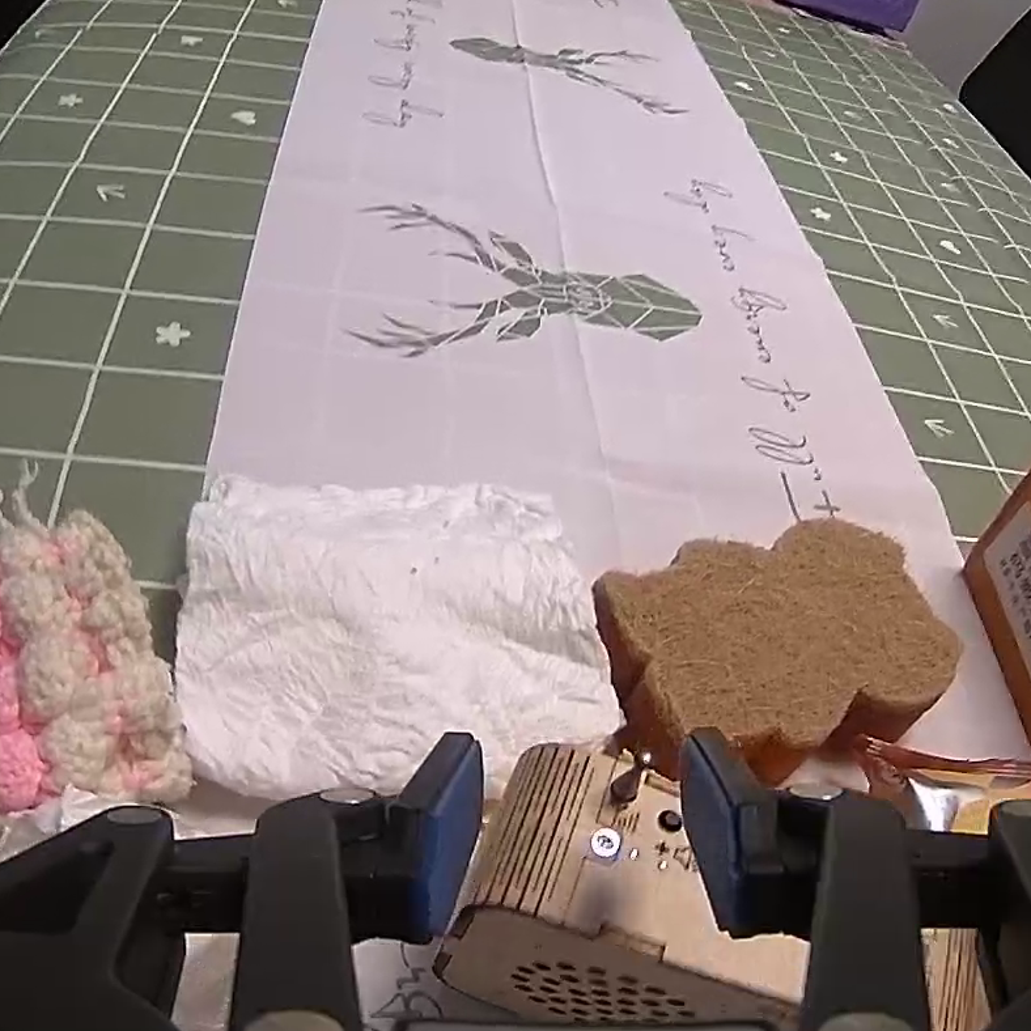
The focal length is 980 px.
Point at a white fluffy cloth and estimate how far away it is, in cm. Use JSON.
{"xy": [351, 629], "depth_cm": 25.8}
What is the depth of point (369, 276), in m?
0.404
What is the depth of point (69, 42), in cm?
48.4
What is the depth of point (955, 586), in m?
0.376
